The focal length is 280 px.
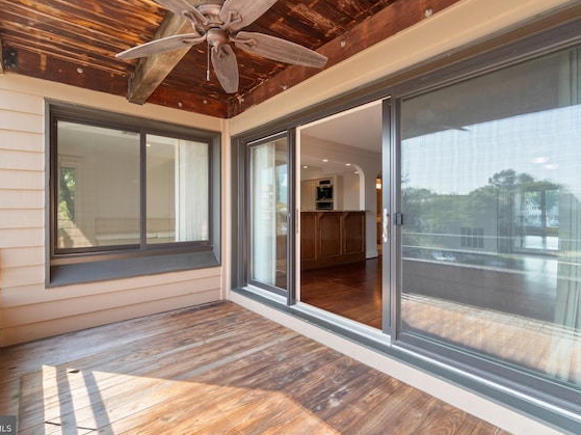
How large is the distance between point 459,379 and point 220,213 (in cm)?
307

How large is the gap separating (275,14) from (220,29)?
0.80 m

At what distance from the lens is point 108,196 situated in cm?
321

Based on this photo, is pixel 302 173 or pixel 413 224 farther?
pixel 302 173

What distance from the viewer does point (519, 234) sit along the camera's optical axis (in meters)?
1.64

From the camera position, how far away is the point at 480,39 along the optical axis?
5.47 feet

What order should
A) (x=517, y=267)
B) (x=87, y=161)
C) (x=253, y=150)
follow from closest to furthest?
1. (x=517, y=267)
2. (x=87, y=161)
3. (x=253, y=150)

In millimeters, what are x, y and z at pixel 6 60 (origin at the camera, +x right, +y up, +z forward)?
(-2534, 1399, 2345)

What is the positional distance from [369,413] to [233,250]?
2.54 m

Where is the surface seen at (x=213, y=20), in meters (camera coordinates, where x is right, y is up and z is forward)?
(-0.41, 1.04, 1.45)

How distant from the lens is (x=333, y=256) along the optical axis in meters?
5.87

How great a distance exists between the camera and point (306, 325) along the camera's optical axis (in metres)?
2.70

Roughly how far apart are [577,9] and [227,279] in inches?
148

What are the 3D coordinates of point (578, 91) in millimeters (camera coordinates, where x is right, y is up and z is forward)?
(1430, 628, 1467)

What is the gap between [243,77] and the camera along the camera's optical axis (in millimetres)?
3106

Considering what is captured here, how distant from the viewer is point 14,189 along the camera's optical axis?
242cm

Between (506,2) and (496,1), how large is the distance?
0.06 meters

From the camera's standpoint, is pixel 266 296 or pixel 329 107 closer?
pixel 329 107

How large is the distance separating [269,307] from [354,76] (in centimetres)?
244

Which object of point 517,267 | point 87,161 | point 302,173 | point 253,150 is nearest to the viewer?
point 517,267

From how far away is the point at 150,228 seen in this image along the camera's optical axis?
3.46 m

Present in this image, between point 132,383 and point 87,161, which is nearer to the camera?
point 132,383

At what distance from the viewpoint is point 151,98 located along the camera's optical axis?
10.5 ft
